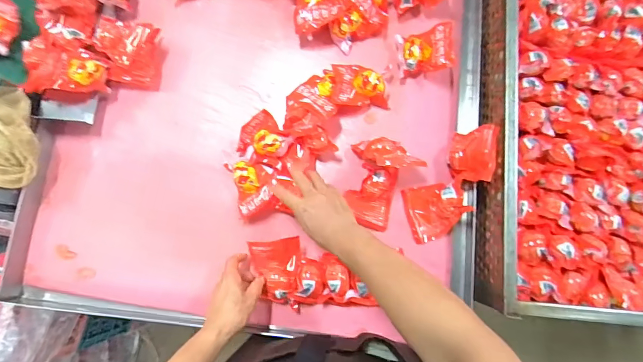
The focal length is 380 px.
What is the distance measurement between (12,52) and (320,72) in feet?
1.852

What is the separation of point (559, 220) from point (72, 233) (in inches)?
34.87

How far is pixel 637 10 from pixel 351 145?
0.575 metres

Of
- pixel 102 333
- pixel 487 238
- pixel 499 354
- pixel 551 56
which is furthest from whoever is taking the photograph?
pixel 102 333

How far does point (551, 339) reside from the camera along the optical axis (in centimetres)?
173.8

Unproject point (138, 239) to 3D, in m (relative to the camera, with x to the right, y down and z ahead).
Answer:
(-0.350, 0.112, 0.725)

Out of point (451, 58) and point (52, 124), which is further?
point (52, 124)

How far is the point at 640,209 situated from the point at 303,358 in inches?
24.57

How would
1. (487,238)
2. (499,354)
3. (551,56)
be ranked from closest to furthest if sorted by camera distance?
1. (499,354)
2. (487,238)
3. (551,56)

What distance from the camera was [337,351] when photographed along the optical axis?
0.470 m

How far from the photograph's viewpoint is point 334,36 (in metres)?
0.722

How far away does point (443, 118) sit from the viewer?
2.287 ft

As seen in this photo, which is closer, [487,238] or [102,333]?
[487,238]

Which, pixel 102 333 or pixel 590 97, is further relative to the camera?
pixel 102 333

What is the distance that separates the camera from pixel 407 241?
2.203 ft

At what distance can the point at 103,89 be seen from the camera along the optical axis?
72.3 centimetres

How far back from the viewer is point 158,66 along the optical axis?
0.743m

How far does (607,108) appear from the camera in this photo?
0.669m

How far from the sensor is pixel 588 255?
62.6cm

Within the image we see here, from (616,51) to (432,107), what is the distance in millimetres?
349

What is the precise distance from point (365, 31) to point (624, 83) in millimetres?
479

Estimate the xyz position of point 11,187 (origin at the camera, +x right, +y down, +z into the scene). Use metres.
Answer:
(-0.544, 0.011, 0.665)

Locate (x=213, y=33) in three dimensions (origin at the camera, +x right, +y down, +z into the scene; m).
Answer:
(-0.208, -0.285, 0.732)
